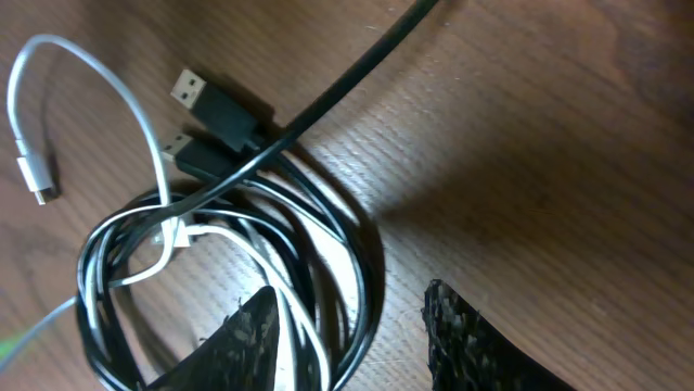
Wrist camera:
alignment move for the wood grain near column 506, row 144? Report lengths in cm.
right: 5.0 centimeters, then up: 4.0 centimeters
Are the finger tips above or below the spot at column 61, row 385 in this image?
above
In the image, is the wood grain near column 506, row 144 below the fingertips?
no
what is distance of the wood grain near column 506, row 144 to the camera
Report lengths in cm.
10.8 centimeters
